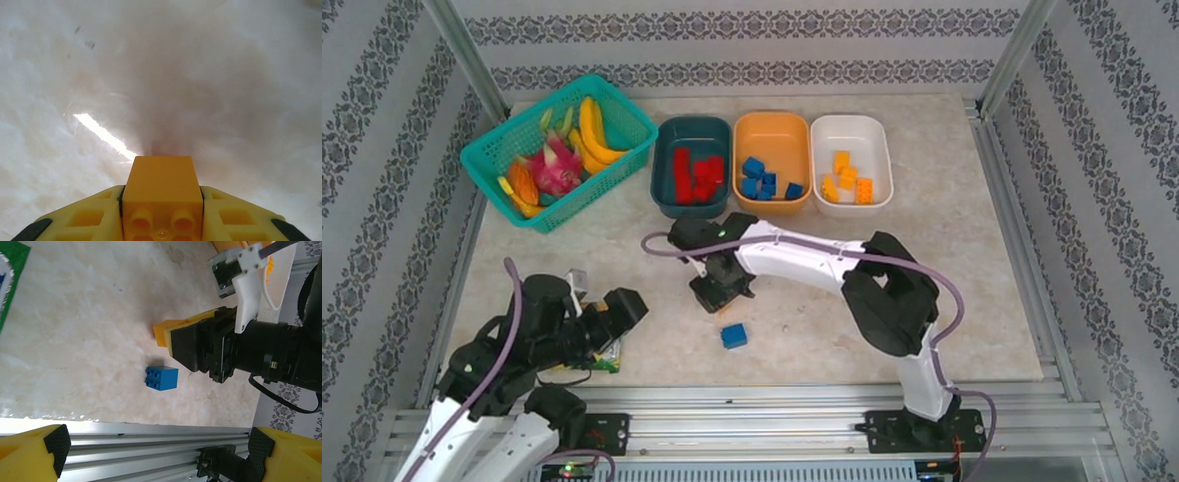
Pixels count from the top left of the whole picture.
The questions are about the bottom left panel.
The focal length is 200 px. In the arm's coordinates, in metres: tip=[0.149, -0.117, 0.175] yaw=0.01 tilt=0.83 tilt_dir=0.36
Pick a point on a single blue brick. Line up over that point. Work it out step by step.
Single blue brick: pixel (162, 378)
Going straight down, the gripper lands at: (46, 373)
Offset right in the picture ≈ 0.145 m
Offset up in the picture ≈ -0.027 m
Picture right, in the arm's axes = (cos(yaw), sin(yaw)) = (cos(0.01), sin(0.01)) = (1.000, 0.010)
Picture up, in the arm's axes = (-sin(yaw), cos(yaw)) = (-0.010, 1.000)
Move = offset right × picture right + offset up × picture up = 0.145 × (1.000, 0.010) + (-0.027) × (-0.010, 1.000) = (0.145, -0.026) m
New position = tip + move = (0.149, -0.117) + (0.145, -0.026) = (0.294, -0.143) m
Length of the move = √(0.145² + (-0.026)²) = 0.147 m
Lined up before the move (within 0.02 m)? 0.147 ≥ 0.02, so no
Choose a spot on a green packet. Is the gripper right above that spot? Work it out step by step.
Green packet: pixel (10, 281)
Going straight down, the gripper lands at: (46, 373)
Offset right in the picture ≈ -0.024 m
Offset up in the picture ≈ 0.086 m
Picture right, in the arm's axes = (cos(yaw), sin(yaw)) = (cos(0.01), sin(0.01)) = (1.000, 0.010)
Picture up, in the arm's axes = (-sin(yaw), cos(yaw)) = (-0.010, 1.000)
Move = offset right × picture right + offset up × picture up = -0.024 × (1.000, 0.010) + 0.086 × (-0.010, 1.000) = (-0.025, 0.086) m
New position = tip + move = (0.149, -0.117) + (-0.025, 0.086) = (0.124, -0.031) m
Length of the move = √((-0.025)² + 0.086²) = 0.090 m
Lined up (within 0.02 m)? 0.090 ≥ 0.02, so no
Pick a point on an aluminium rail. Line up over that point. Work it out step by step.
Aluminium rail: pixel (126, 441)
Going straight down, the gripper lands at: (46, 373)
Offset right in the picture ≈ 0.105 m
Offset up in the picture ≈ -0.133 m
Picture right, in the arm's axes = (cos(yaw), sin(yaw)) = (cos(0.01), sin(0.01)) = (1.000, 0.010)
Picture up, in the arm's axes = (-sin(yaw), cos(yaw)) = (-0.010, 1.000)
Move = offset right × picture right + offset up × picture up = 0.105 × (1.000, 0.010) + (-0.133) × (-0.010, 1.000) = (0.106, -0.132) m
New position = tip + move = (0.149, -0.117) + (0.106, -0.132) = (0.255, -0.249) m
Length of the move = √(0.106² + (-0.132)²) = 0.169 m
Lined up before the move (within 0.02 m)? 0.169 ≥ 0.02, so no
